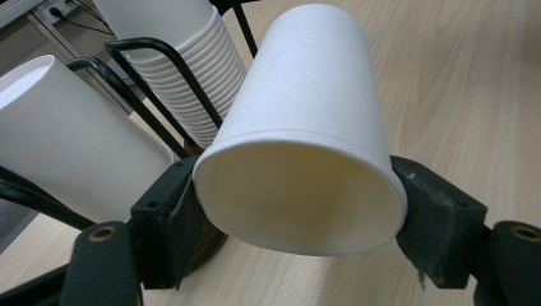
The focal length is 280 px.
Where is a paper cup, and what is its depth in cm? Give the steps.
Pixel: (74, 145)
Edge pixels: (36, 183), (104, 100)
Size in pixels = sqrt((104 - 36)**2 + (183 - 100)**2) = 107 px
True size ~ 5.5 cm
Distance from the camera = focal length * true size / size in pixels = 280 * 5.5 / 107 = 14.4 cm
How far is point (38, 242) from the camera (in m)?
0.275
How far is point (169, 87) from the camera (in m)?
0.198
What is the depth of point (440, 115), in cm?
21.1
